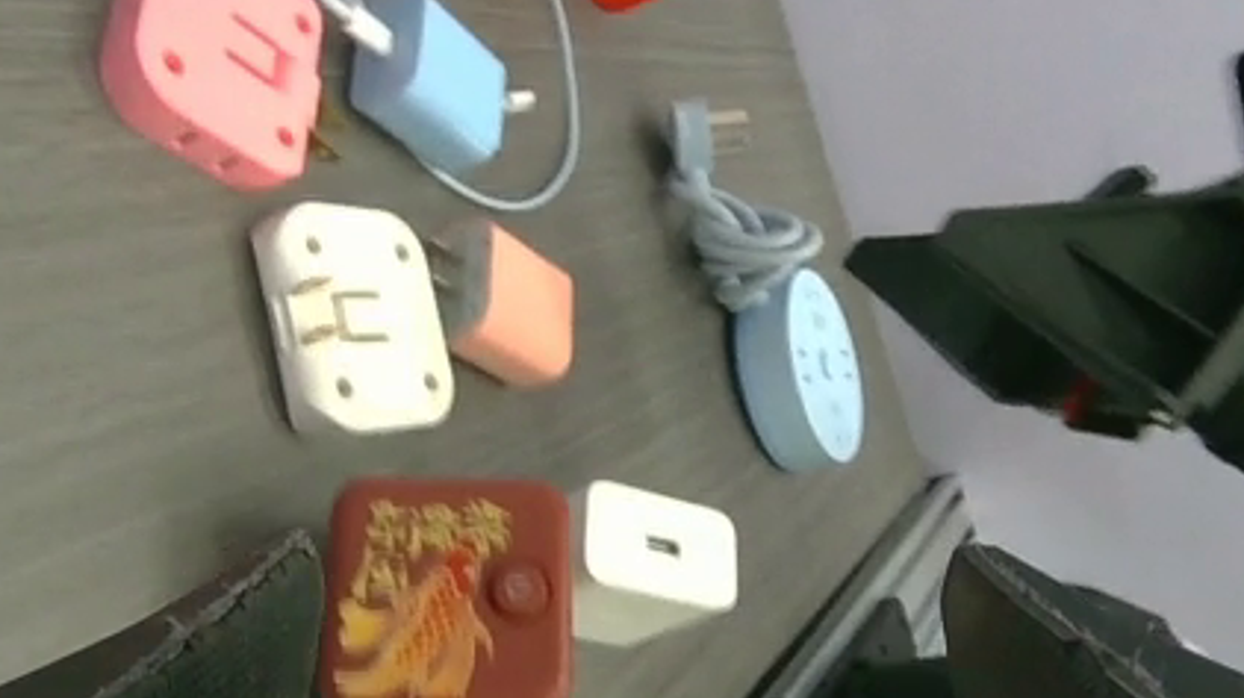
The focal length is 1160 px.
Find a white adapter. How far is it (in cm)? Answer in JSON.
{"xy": [346, 278], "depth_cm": 32.0}
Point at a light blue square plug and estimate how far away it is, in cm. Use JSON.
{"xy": [431, 92], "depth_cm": 35.5}
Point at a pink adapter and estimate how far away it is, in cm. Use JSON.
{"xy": [213, 33], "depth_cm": 29.8}
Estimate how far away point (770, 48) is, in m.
0.721
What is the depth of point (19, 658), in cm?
23.3
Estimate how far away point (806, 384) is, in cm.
55.4
